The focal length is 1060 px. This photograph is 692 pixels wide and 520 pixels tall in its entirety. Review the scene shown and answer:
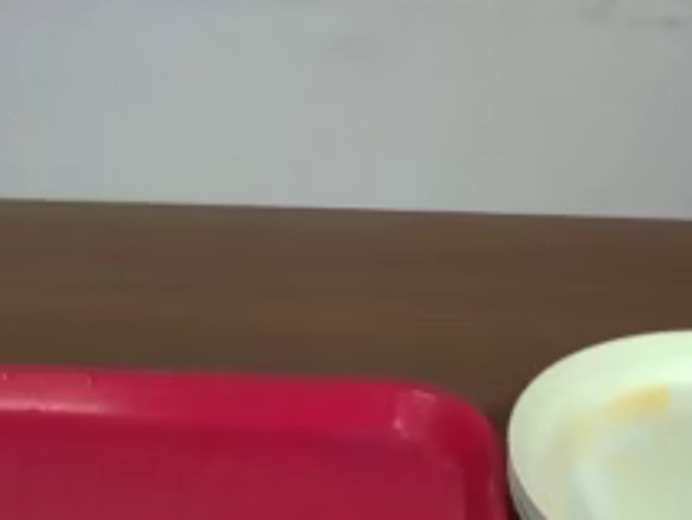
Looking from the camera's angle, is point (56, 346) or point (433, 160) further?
point (433, 160)

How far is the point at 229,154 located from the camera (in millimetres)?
631

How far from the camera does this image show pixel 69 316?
52.2 cm

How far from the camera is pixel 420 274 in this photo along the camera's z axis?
55.4cm

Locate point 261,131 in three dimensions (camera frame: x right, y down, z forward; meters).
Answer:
(-0.049, -0.074, 0.621)

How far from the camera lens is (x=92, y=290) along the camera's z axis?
1.784 feet

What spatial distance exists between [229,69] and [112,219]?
112 mm

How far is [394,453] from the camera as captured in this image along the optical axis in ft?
1.34

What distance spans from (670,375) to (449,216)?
22.0 cm

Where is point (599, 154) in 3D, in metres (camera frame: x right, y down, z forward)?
(0.143, -0.059, 0.600)

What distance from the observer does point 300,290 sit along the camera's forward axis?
538 mm

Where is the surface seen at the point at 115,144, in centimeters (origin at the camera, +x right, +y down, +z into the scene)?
(-13.8, -6.8, 63.8)

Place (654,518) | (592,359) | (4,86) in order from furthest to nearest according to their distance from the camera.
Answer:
(4,86), (592,359), (654,518)

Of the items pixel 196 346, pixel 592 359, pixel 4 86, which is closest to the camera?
pixel 592 359

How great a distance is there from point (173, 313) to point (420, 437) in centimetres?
16.1

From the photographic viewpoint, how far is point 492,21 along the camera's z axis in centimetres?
57.6

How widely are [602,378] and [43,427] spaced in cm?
22.8

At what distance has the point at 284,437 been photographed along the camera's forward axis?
422 millimetres

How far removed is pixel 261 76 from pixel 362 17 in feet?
0.22

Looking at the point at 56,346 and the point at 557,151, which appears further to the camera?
the point at 557,151

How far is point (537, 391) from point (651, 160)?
24.5cm

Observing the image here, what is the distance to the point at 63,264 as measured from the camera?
57.3cm
